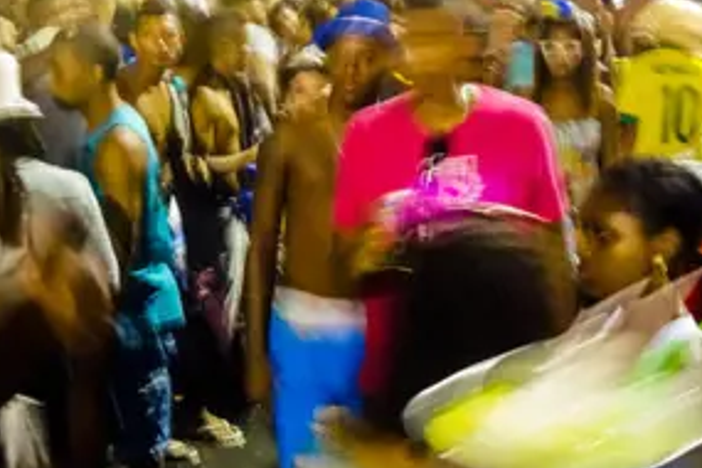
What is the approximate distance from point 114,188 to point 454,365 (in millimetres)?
2852

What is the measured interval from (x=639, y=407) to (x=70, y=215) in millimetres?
2412

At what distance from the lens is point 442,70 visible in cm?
396

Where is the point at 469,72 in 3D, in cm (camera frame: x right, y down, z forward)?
(34, -47, 409)

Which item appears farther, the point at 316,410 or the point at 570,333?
the point at 316,410

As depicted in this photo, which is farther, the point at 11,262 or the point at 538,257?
the point at 11,262

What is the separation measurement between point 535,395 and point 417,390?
33cm

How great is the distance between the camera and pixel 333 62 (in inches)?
212

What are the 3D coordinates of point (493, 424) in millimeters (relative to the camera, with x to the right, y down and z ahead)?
(216, 287, 2138)

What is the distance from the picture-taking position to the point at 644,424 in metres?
2.14

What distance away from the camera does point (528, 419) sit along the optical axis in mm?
2132

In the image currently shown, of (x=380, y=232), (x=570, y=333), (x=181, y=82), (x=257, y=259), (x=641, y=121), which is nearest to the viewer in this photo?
(x=570, y=333)

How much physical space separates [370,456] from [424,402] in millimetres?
151

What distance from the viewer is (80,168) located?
212 inches

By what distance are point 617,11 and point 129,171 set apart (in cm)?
666

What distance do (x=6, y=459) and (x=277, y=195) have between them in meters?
1.20

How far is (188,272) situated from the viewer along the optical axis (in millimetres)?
6985

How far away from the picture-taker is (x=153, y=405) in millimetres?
5287

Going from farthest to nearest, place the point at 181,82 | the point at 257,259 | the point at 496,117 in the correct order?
1. the point at 181,82
2. the point at 257,259
3. the point at 496,117

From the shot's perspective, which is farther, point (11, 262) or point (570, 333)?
point (11, 262)

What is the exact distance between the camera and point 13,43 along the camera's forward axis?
9.20 metres

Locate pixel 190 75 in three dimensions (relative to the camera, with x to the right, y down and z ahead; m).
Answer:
(-0.80, -0.80, 7.18)

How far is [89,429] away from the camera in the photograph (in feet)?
15.4
